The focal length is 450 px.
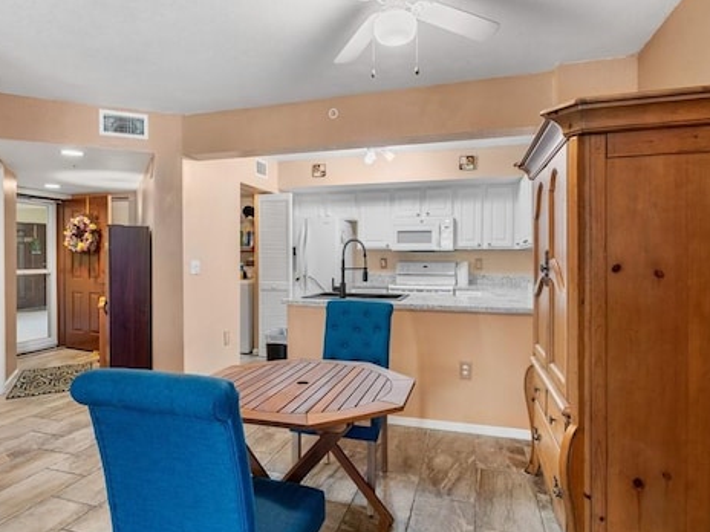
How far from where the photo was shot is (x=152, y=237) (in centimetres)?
384

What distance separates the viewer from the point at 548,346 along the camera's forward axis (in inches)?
85.2

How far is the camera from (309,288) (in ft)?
18.1

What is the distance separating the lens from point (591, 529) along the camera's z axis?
1615 millimetres

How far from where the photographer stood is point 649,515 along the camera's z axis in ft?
5.14

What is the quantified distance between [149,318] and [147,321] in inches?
1.6

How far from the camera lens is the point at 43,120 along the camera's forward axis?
3367 mm

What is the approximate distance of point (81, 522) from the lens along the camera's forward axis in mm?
2134

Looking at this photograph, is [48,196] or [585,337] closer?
[585,337]

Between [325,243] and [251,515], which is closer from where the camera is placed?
[251,515]

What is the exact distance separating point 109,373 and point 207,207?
3.26 meters

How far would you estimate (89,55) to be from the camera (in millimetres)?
2625

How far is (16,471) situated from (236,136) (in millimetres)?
2762

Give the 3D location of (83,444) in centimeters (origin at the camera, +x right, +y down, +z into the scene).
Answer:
(-189, 124, 302)

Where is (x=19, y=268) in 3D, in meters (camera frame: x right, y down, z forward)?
(-4.40, 0.03, 5.63)

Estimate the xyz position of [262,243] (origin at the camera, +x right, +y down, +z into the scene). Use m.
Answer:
(-1.19, -0.28, 5.64)

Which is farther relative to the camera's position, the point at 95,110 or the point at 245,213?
the point at 245,213

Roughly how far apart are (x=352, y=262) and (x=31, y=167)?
368 cm

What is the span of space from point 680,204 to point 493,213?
150 inches

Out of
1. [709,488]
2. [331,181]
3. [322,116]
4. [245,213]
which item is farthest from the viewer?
[245,213]

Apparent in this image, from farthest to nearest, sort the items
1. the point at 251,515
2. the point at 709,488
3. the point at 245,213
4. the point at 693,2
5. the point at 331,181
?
the point at 245,213, the point at 331,181, the point at 693,2, the point at 709,488, the point at 251,515

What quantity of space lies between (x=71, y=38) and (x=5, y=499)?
2.54 meters

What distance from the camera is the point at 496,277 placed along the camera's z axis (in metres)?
5.59
